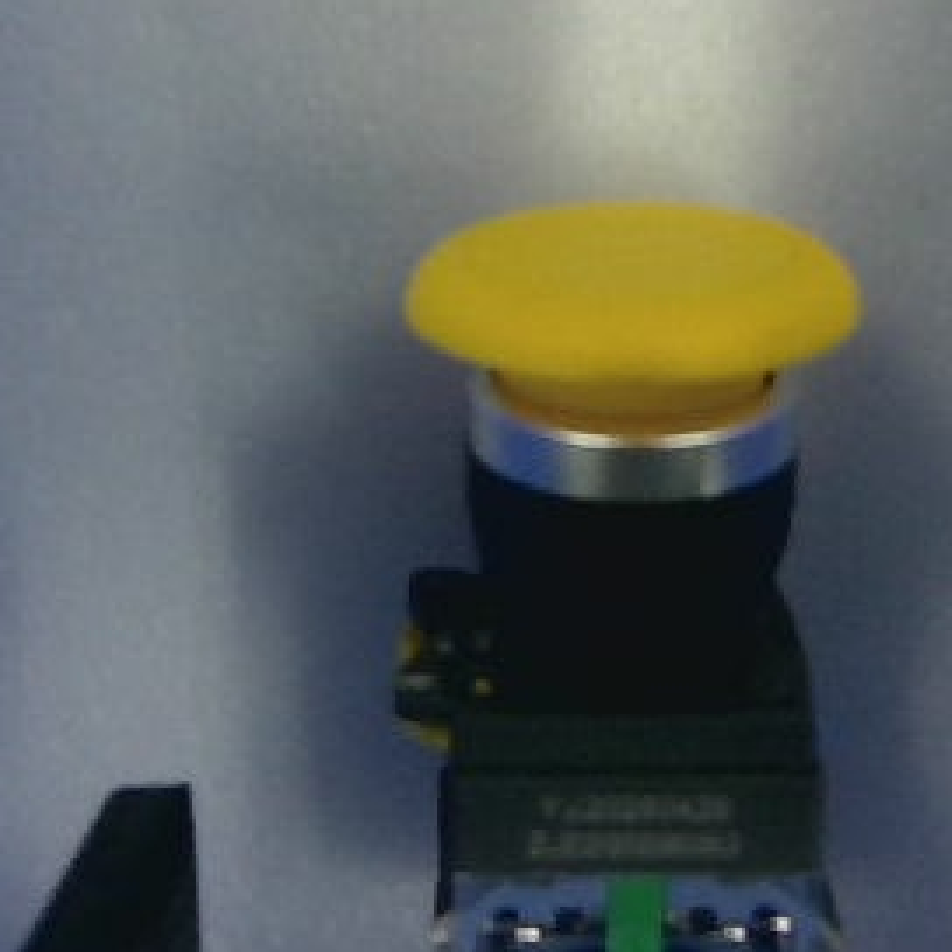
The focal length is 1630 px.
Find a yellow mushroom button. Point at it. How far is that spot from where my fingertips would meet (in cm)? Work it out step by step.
Where the fingertips would meet: pixel (658, 824), depth ≈ 16.0 cm
Yellow mushroom button: pixel (607, 309), depth ≈ 14.3 cm
Ahead = object depth - fingertip depth = 14.3 - 16.0 = -1.7 cm
Right of the fingertips ≈ -0.6 cm
Down from the fingertips ≈ -5.1 cm
Total distance = sqrt(ahead^2 + right^2 + down^2) = sqrt((-1.7)^2 + (-0.6)^2 + (-5.1)^2) = 5.4 cm
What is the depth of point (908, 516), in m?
0.172
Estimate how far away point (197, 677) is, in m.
0.176
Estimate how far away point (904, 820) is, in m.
0.179
